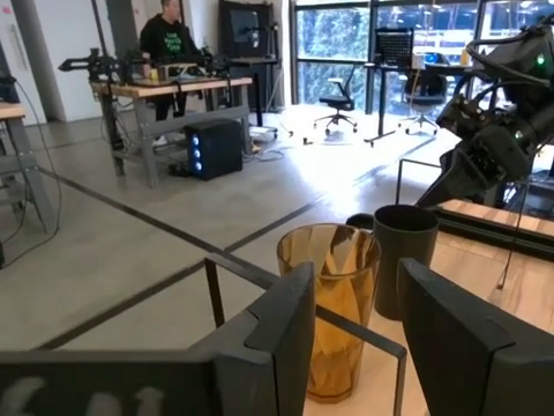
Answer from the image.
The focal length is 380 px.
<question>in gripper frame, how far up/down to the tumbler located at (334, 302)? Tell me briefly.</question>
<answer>It's 10.9 cm down.</answer>
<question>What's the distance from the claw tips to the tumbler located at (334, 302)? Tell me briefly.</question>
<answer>The fingertips are 18.8 cm from the tumbler located at (334, 302).</answer>
